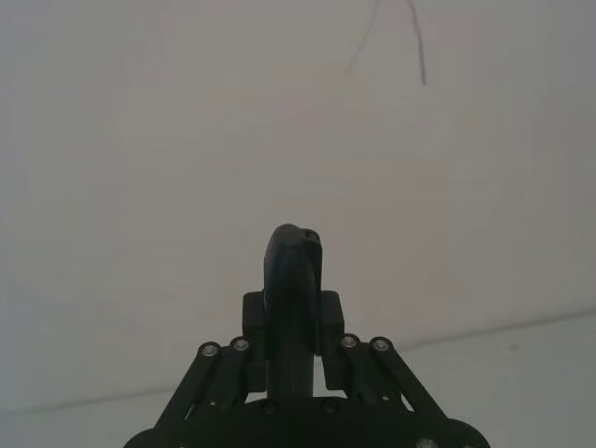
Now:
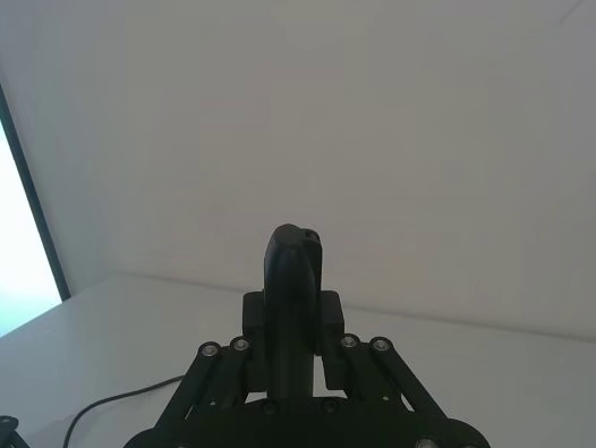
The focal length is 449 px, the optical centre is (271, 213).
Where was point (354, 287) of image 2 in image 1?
hidden
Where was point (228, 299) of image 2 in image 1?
[127, 404]
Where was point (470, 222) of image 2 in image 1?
[332, 258]
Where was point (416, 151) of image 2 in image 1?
[265, 205]
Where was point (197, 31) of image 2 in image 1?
[29, 138]
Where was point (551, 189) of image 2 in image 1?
[388, 211]
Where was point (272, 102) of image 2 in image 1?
[120, 191]
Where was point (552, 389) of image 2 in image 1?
[442, 393]
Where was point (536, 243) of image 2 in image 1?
[392, 261]
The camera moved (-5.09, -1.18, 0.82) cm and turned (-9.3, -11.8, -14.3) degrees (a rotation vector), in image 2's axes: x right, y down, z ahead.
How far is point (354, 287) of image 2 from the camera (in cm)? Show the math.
Same point in image 1: hidden, so can't triangulate
Estimated depth ≈ 62.5 cm
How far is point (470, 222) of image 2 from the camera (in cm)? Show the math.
Same point in image 1: (332, 258)
Lens distortion: small
Corrected for the turn = (332, 258) rotated by (9.3, 11.8, 14.3) degrees = (424, 212)
Disparity in x = 424 - 470 = -46 px
Pixels from centre = 424 - 271 = 153 px
Depth = (focal length × move right - pixels from centre × move ahead) / disparity = (449 × (-5.09) - 153 × 0.82) / (-46) = (-2285.41 - 125.46) / (-46) = -2410.87 / (-46) = 52.4 cm
